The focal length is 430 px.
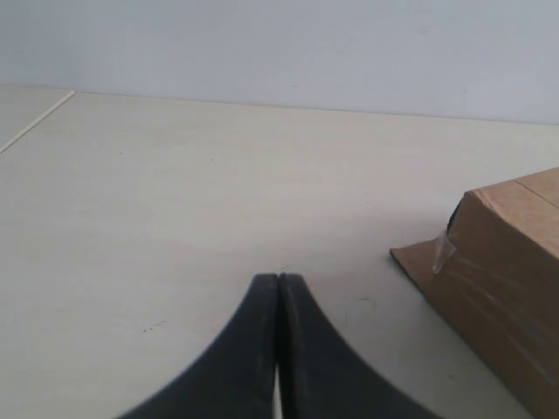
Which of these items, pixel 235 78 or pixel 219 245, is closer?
pixel 219 245

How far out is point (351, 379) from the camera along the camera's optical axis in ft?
0.229

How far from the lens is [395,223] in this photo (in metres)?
0.430

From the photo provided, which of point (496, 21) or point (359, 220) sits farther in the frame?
point (496, 21)

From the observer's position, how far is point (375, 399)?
64mm

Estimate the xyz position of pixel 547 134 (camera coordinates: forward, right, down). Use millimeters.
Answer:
(623, 386, -79)

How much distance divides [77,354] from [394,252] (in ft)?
0.860

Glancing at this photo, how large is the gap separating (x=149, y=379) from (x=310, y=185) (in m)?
0.265

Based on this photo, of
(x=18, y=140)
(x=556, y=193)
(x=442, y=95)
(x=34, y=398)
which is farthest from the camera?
(x=442, y=95)

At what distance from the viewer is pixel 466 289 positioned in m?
0.303

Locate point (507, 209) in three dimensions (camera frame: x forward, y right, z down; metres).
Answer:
(0.280, 0.148, 0.012)

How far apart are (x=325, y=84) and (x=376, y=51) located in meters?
0.084

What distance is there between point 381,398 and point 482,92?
669mm

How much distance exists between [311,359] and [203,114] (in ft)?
1.881

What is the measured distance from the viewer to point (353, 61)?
2.025 ft

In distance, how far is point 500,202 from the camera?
28.5 cm

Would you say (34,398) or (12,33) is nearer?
(34,398)

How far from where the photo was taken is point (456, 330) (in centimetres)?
32.1

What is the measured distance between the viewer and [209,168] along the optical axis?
0.502 meters

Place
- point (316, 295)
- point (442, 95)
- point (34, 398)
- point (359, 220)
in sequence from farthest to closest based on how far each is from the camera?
point (442, 95), point (359, 220), point (316, 295), point (34, 398)

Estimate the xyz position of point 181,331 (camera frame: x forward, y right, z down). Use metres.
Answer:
(0.314, -0.070, 0.102)

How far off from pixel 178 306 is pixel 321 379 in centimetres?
28.1

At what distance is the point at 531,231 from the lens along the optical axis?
0.261 meters
